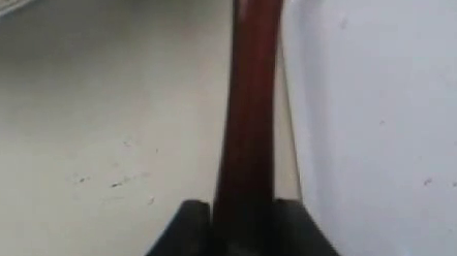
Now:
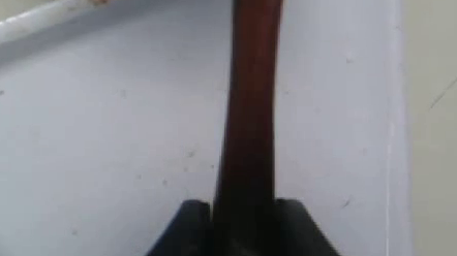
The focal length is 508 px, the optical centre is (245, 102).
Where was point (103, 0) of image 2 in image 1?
out of view
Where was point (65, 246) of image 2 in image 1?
[374, 132]
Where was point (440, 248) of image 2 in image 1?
out of view
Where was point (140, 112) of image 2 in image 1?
out of view
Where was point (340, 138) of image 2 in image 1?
out of view
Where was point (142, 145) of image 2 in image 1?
out of view
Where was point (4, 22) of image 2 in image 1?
out of view
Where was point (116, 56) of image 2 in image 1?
out of view
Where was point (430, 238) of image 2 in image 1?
out of view
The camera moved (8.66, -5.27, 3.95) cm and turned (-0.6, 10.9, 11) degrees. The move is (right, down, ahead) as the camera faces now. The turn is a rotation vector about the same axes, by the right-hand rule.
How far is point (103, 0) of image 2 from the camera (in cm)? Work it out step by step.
In image 1: out of view, so can't triangulate
Depth ≈ 15.9 cm
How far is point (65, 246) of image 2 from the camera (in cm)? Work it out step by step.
In image 1: (374, 132)
Lens distortion: small
Without the rotation = (374, 132) rotated by (0.6, -10.9, -11) degrees = (278, 111)
Parallax in x = 278 − 65 = 213 px
Pixels from centre = 278 − 245 = 33 px
Depth = (focal length × move right − pixels from centre × move ahead) ÷ parallax = (508 × 8.66 − 33 × 3.95) ÷ 213 = (4399.28 − 130.35) ÷ 213 = 4268.93 ÷ 213 = 20.0 cm
